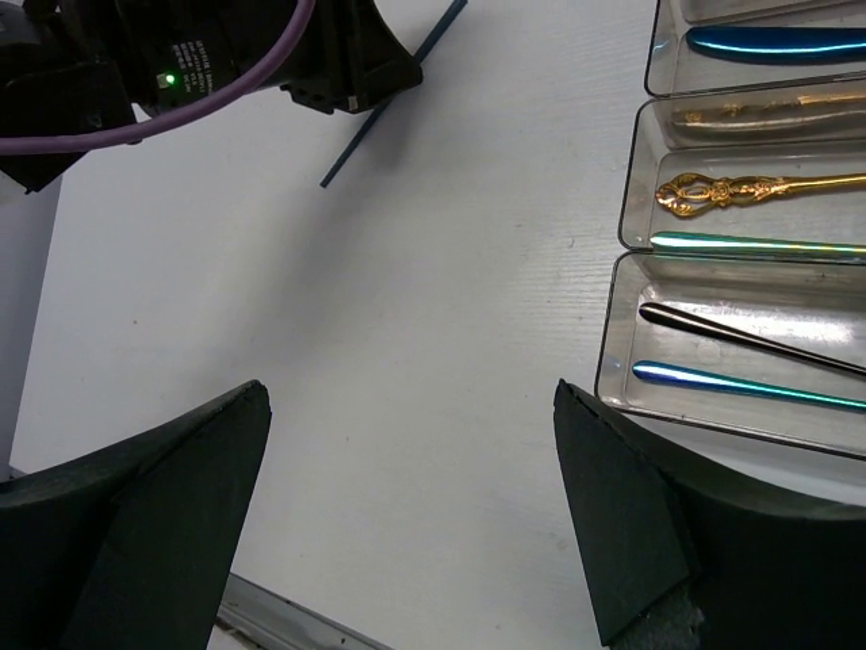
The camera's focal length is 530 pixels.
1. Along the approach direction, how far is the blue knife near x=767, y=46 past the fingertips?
About 22.8 cm.
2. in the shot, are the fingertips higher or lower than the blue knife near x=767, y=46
Lower.
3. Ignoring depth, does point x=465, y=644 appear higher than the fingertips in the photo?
No.
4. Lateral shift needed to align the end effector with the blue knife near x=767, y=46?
19.1 cm right.
